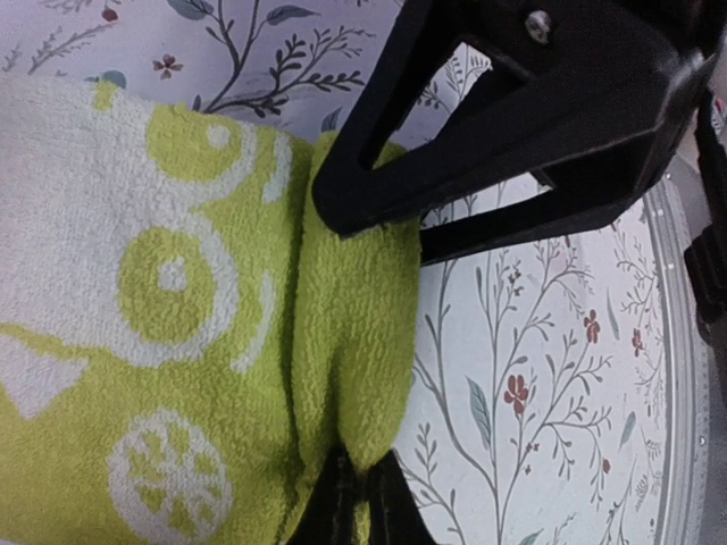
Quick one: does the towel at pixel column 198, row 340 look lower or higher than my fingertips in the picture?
Higher.
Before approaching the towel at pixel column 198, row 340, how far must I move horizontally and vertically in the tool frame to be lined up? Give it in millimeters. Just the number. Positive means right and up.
[-39, 35]
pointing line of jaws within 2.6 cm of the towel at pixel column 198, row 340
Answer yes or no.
No.
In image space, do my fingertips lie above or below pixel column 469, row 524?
Above.
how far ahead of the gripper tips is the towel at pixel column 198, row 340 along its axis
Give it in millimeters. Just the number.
7
